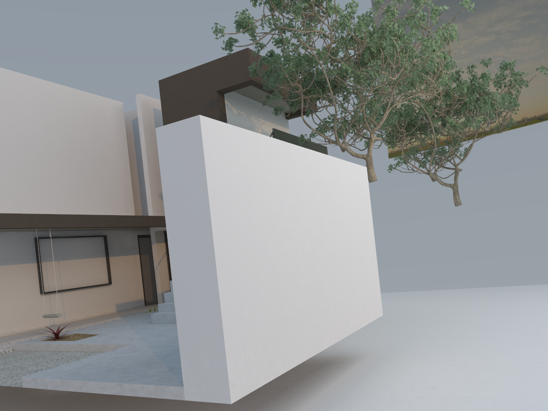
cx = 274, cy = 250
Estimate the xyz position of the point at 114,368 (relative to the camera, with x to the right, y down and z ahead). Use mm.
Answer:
(-1724, 1287, 5117)

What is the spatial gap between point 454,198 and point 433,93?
131 inches

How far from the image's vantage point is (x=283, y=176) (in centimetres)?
501

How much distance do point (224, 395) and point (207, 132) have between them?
217cm

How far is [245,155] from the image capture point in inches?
173

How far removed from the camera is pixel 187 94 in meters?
11.6

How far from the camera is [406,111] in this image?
44.6ft

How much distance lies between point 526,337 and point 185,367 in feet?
19.9

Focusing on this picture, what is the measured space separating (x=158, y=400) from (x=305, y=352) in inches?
99.4

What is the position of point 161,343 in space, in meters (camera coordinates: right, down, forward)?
(-1.53, 1.27, 6.40)

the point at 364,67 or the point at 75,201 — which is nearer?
the point at 364,67

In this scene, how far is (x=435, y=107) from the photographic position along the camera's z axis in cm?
1575

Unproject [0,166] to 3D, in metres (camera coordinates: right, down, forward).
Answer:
(-5.86, -1.80, 10.14)

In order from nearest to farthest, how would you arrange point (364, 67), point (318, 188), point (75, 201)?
point (318, 188)
point (364, 67)
point (75, 201)

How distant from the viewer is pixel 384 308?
12.6 meters

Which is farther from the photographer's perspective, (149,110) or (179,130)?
(149,110)

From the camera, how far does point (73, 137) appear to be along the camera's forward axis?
38.8 ft

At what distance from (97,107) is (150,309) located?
5.59 meters

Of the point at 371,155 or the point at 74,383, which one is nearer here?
the point at 74,383

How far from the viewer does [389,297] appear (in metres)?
14.9

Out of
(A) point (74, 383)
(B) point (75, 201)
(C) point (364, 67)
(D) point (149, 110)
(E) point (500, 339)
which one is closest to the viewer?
(A) point (74, 383)

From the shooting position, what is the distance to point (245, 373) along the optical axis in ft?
13.3

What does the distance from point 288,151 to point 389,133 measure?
11215 millimetres
